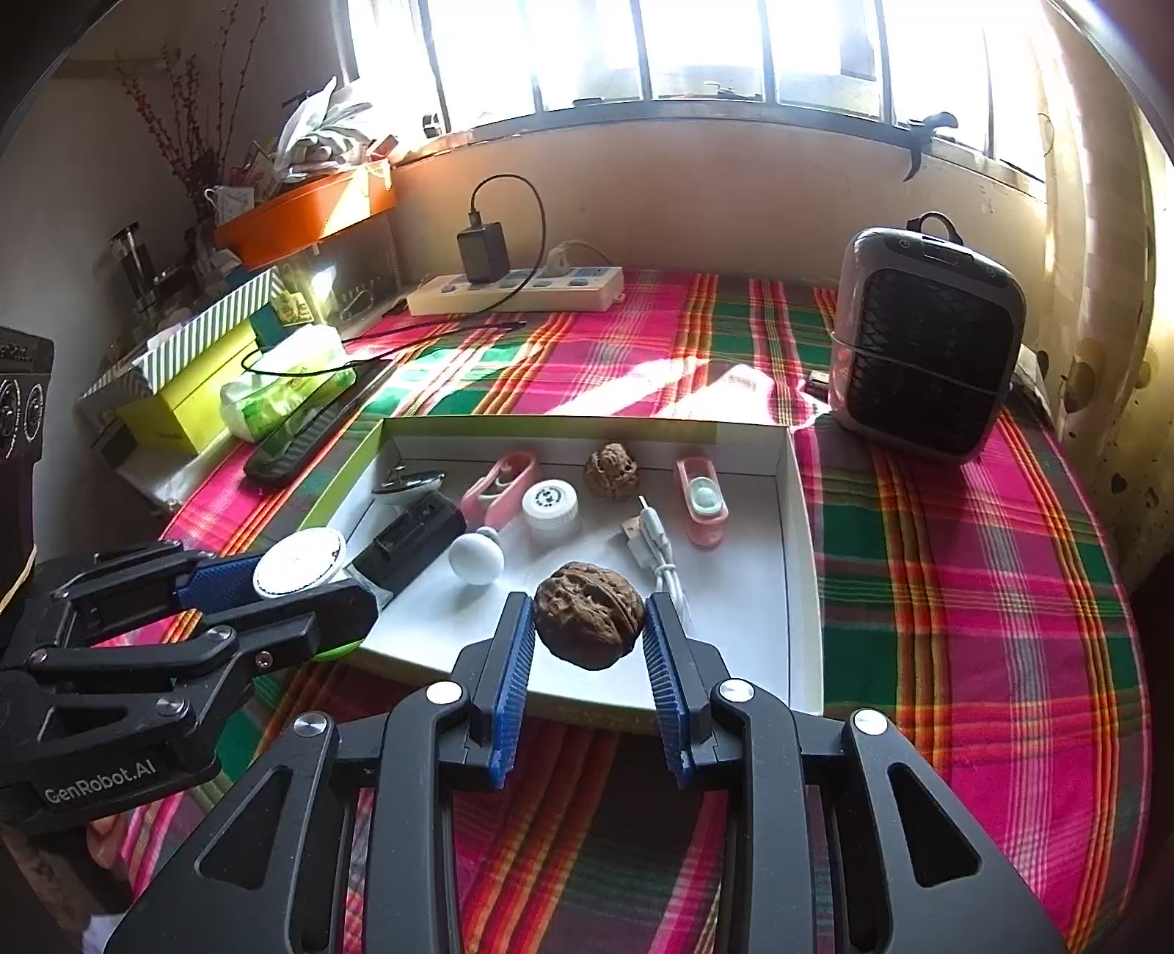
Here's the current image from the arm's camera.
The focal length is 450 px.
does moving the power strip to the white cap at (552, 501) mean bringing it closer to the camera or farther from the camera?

closer

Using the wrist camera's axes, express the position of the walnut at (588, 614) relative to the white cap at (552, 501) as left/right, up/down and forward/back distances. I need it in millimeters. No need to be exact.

right 16 mm; down 25 mm; back 110 mm

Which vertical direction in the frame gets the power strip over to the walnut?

down

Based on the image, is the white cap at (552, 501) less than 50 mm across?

yes

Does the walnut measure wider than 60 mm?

no

